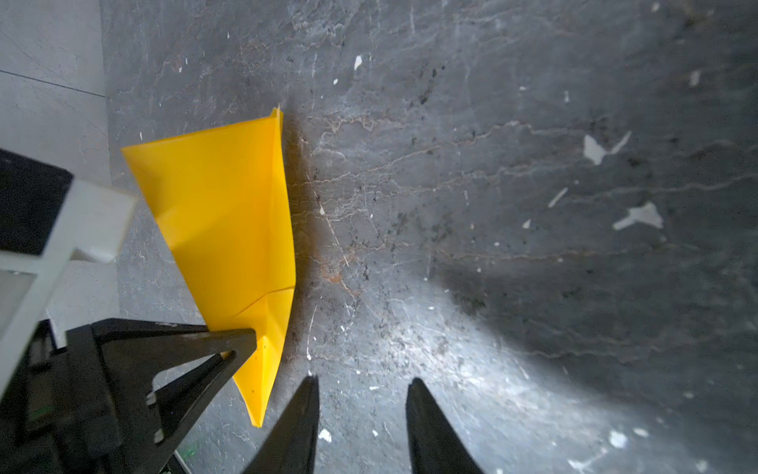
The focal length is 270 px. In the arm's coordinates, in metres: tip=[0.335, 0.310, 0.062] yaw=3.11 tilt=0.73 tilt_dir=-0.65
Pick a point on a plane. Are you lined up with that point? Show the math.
Plane: at (229, 213)
Going straight down, the gripper lands at: (416, 338)
Error right in the image ≈ -0.100 m
Error up in the image ≈ 0.059 m
Image right, in the arm's axes = (cos(yaw), sin(yaw)) = (cos(3.11), sin(3.11)) = (-1.000, 0.032)
Image up, in the arm's axes = (-sin(yaw), cos(yaw)) = (-0.032, -1.000)
Move = error right × image right + error up × image up = -0.100 × (-1.000, 0.032) + 0.059 × (-0.032, -1.000) = (0.098, -0.062) m
Target = tip + move = (0.335, 0.310) + (0.098, -0.062) = (0.433, 0.248) m
Distance to move = √(0.098² + (-0.062)²) = 0.116 m
Lined up (within 0.02 m)? 0.116 ≥ 0.02, so no
